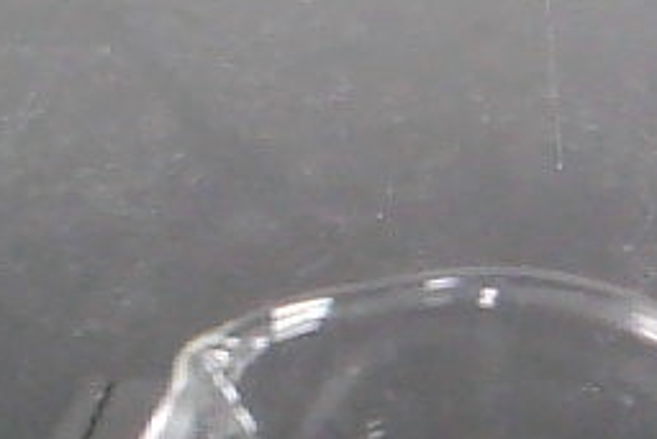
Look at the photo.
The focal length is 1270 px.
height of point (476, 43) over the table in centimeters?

0.0 cm

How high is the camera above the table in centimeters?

14.1 cm

